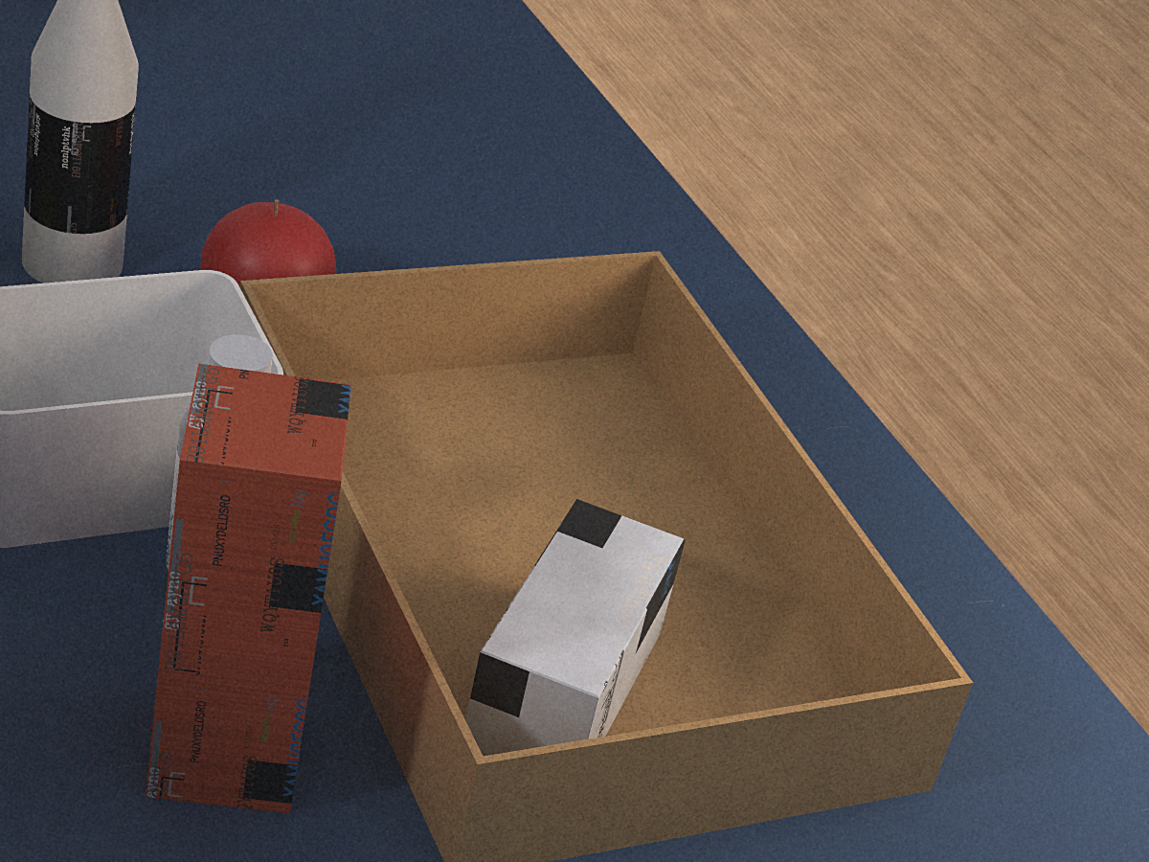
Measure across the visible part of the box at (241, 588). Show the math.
True size ≈ 6.7 cm
Edge pixels: (167, 579), (323, 598)
Size in pixels = √((323 - 167)² + (598 - 579)²) = 157 px
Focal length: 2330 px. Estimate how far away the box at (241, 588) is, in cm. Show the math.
Distance = focal length × true size / size in pixels = 2330 × 6.7 / 157 = 99.4 cm
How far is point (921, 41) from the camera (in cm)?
332.5
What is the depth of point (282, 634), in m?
1.016
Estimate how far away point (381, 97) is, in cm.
163.9
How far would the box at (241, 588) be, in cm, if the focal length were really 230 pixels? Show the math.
Distance = focal length × true size / size in pixels = 230 × 6.7 / 157 = 9.8 cm
